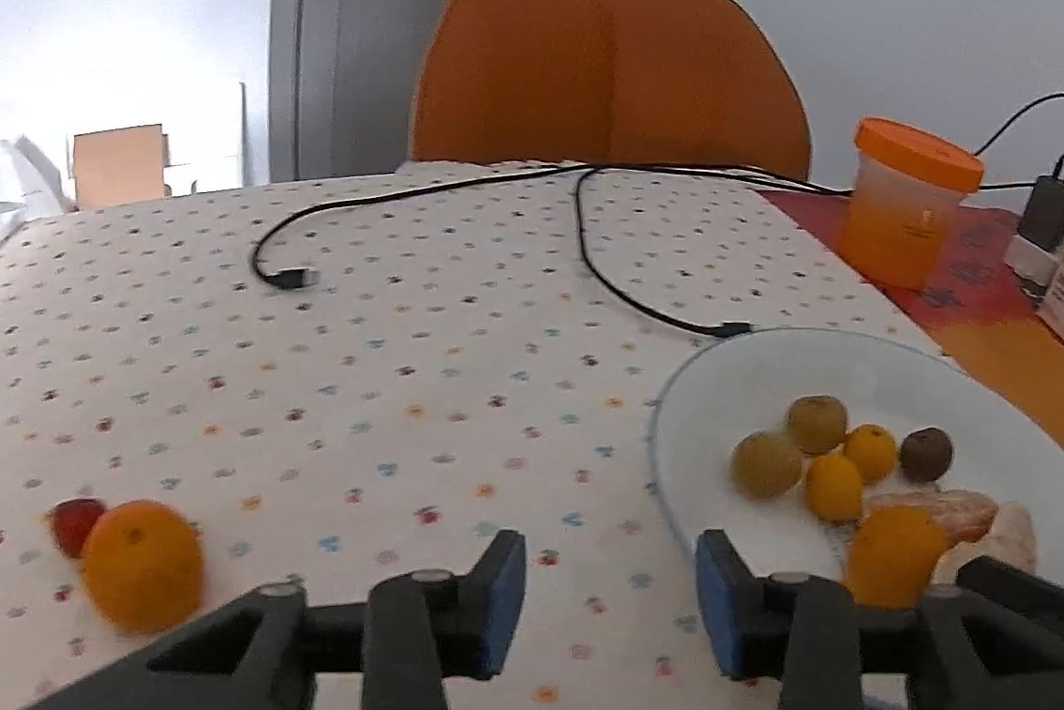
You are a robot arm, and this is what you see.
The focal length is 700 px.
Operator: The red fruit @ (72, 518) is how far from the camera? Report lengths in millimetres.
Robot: Looks like 182 mm.
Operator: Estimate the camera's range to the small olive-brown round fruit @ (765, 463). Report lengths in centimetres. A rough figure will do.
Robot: It's roughly 27 cm from the lens.
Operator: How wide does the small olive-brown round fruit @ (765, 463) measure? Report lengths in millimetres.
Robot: Around 29 mm, I'd say.
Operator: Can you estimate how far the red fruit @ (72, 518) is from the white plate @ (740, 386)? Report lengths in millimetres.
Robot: I get 268 mm.
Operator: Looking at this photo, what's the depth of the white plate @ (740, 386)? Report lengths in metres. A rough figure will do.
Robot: It's about 0.30 m away.
